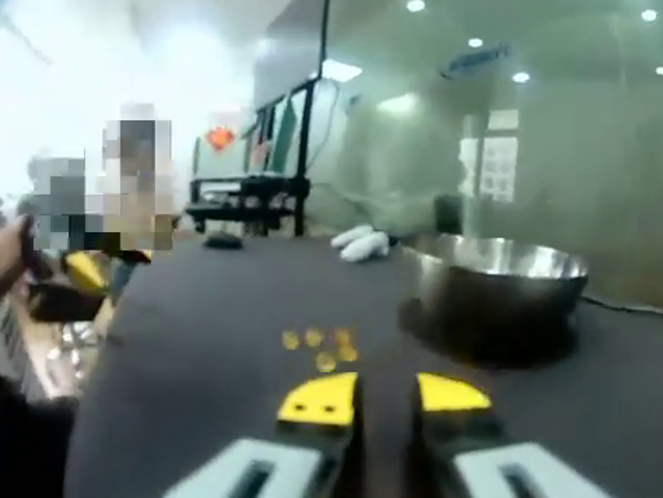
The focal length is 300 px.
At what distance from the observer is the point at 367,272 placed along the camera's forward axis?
51.0cm

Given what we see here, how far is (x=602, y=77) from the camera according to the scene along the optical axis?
0.303m

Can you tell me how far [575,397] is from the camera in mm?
145

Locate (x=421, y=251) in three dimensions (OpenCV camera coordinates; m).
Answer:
(0.104, 0.003, 0.329)

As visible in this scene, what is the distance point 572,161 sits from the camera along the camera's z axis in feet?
1.342

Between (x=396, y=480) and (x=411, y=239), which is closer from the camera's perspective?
(x=396, y=480)

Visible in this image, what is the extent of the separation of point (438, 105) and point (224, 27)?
334.5 centimetres

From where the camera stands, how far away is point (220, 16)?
2.493m

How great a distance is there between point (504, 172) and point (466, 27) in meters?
0.458

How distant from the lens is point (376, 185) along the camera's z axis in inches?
41.12

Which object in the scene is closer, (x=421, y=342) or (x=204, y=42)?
(x=421, y=342)

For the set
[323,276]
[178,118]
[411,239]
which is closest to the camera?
[411,239]

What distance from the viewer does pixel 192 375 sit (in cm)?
19.8

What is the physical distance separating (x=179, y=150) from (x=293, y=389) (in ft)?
12.533

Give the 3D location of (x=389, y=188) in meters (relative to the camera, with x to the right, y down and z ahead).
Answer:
(0.197, -0.210, 0.980)

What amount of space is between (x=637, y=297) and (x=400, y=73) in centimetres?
95.9

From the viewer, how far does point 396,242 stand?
2.501ft

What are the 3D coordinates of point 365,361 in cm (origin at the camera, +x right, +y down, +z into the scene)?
(2.6, 9.6, 23.5)

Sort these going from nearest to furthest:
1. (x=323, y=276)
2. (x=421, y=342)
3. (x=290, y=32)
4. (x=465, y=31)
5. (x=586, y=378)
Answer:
(x=586, y=378)
(x=421, y=342)
(x=323, y=276)
(x=465, y=31)
(x=290, y=32)

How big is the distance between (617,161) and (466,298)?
0.458 meters

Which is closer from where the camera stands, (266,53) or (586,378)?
(586,378)

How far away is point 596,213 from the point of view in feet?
1.229

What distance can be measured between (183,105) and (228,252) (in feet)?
11.182
